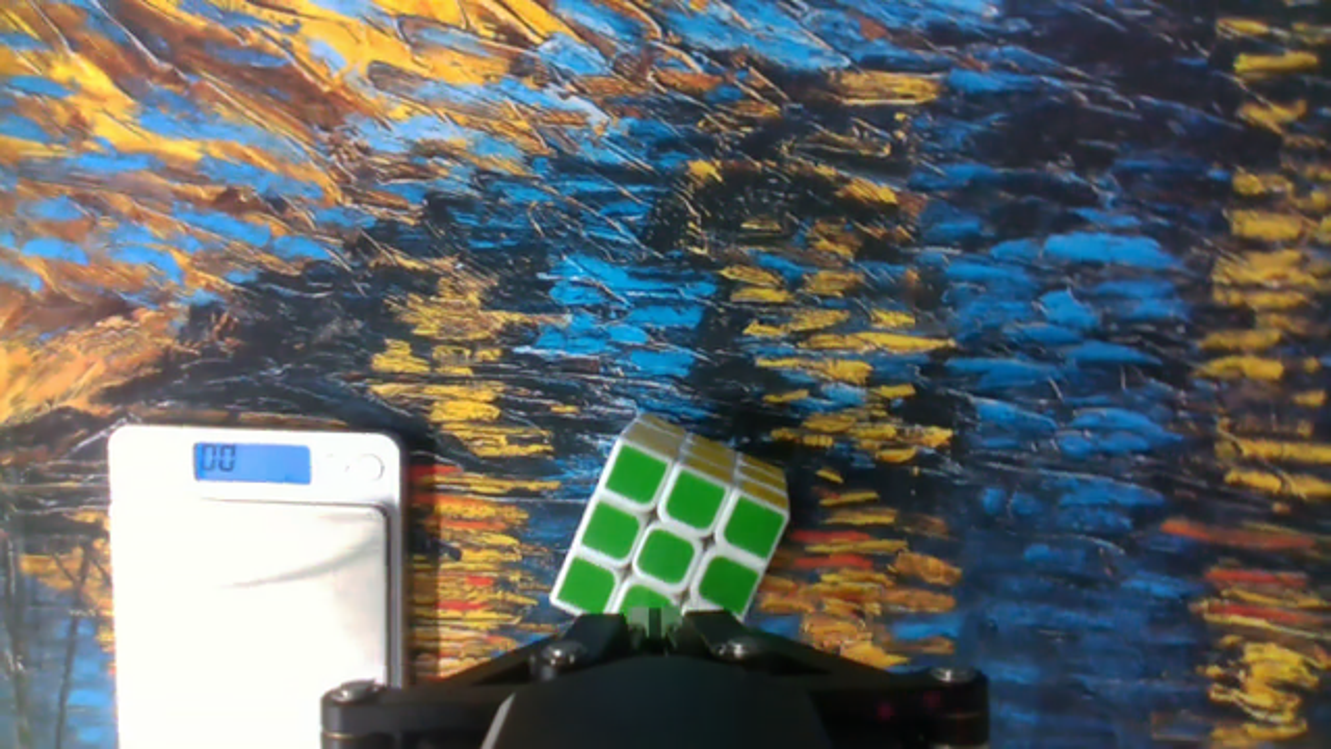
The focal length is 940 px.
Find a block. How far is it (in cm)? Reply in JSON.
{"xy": [589, 581], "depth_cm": 27.8}
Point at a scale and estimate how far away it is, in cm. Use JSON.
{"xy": [256, 510], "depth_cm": 32.8}
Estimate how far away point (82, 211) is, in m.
0.34
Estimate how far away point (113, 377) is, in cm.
34.2
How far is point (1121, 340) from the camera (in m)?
0.31
